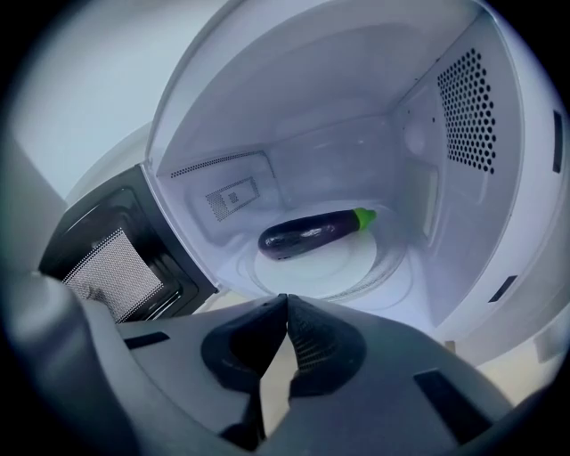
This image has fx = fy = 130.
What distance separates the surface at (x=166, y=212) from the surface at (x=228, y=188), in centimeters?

11.6 centimeters

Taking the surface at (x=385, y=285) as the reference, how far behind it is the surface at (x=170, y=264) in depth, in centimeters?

4.5 centimeters

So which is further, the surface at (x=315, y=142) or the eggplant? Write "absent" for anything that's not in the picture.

The surface at (x=315, y=142)

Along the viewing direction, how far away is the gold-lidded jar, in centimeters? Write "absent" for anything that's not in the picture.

absent

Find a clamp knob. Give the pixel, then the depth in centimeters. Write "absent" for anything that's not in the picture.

absent

